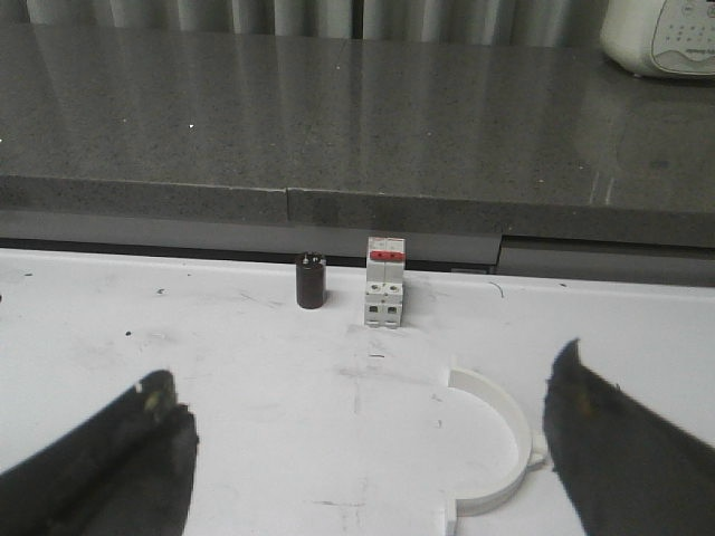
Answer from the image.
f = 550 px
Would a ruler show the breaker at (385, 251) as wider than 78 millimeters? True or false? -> false
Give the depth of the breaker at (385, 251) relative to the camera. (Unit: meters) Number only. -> 0.511
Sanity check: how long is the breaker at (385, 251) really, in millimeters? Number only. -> 84
